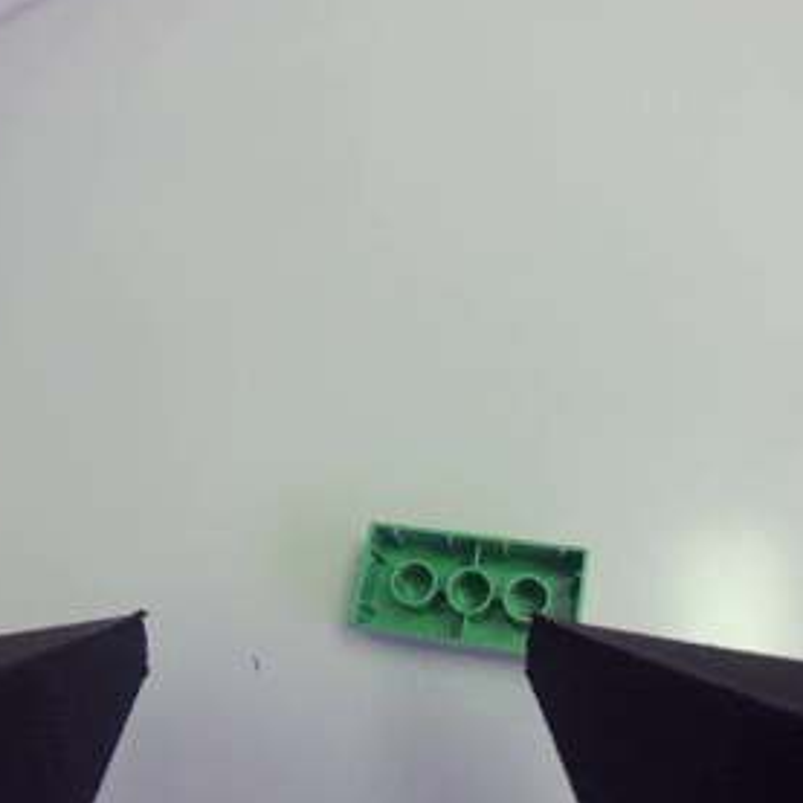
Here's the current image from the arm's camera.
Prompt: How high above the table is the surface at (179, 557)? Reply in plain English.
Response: Measured up from the table, the surface at (179, 557) is at 0.000 metres.

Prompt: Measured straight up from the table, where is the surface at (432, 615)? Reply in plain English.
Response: Relative to the table, the height of the surface at (432, 615) is 0.017 metres.

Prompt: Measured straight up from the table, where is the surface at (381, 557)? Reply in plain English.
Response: Measured up from the table, the surface at (381, 557) is at 0.016 metres.

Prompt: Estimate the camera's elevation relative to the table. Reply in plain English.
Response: The camera is 0.200 metres above the table.

